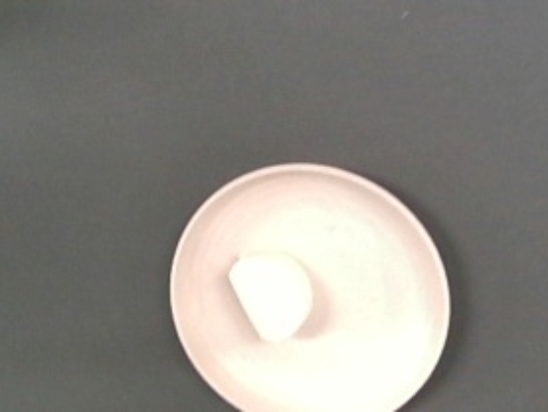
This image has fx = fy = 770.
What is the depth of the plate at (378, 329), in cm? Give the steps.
Physical size ≈ 20.0 cm
Opposite edges: (171, 299), (450, 299)
Size in the image = 450 - 171 = 279 px
Depth = focal length · physical size / size in the image = 770 · 20.0 / 279 = 55.2 cm
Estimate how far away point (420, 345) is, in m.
0.536
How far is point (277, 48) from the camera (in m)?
0.502
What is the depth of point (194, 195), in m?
0.544
